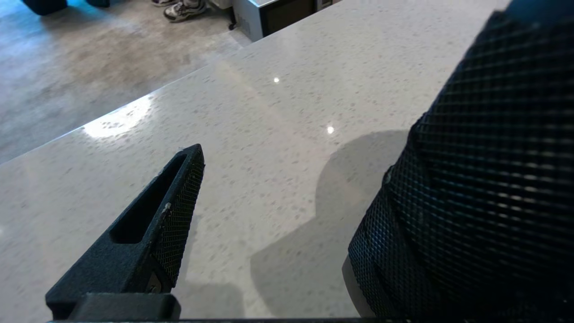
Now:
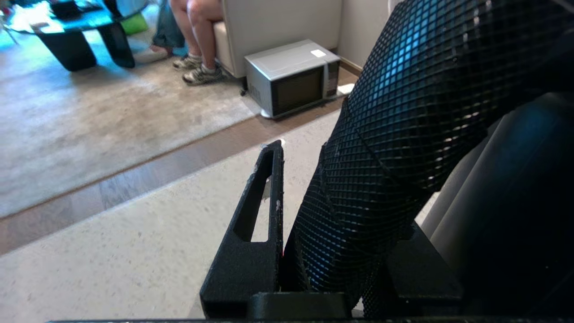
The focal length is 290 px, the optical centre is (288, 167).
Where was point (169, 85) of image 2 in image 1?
[151, 23]
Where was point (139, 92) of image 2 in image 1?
[120, 34]
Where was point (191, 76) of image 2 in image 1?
[173, 11]
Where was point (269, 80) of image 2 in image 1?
[257, 8]
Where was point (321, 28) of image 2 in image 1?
out of view
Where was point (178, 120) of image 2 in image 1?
[166, 61]
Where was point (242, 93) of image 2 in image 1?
[230, 27]
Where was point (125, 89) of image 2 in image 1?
[104, 31]
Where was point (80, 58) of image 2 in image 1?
[49, 0]
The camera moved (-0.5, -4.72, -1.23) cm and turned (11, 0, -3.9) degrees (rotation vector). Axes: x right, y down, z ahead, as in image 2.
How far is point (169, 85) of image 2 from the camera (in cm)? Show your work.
Match in image 1: (151, 23)
Lens distortion: small
With the camera's turn undone = (151, 23) rotated by (-11, 0, 3.9) degrees = (169, 79)
Shift in y = 79 - 85 = -6 px, too small to triangulate
Depth ≈ 203.0 cm
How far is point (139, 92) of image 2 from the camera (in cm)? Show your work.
Match in image 1: (120, 34)
Lens distortion: small
With the camera's turn undone = (120, 34) rotated by (-11, 0, 3.9) degrees = (138, 87)
Shift in y = 87 - 92 = -5 px, too small to triangulate
Depth ≈ 198.0 cm
